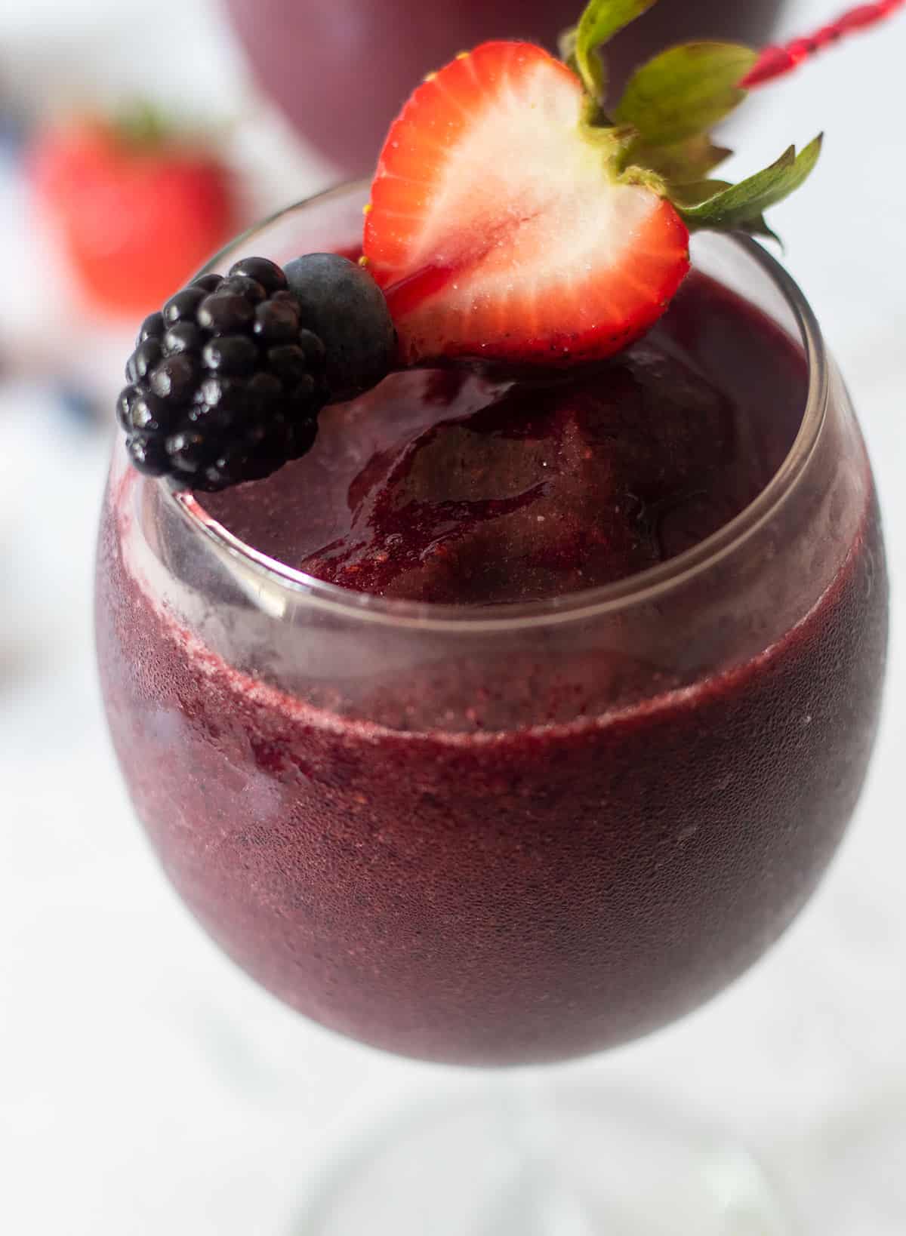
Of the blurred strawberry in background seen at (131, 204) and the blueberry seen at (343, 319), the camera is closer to the blueberry.
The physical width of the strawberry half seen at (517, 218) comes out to 32 mm.
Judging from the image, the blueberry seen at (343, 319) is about 14 mm long.
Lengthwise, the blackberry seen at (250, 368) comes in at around 28 mm.
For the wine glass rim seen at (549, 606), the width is 54 mm.
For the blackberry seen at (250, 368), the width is 19 mm.
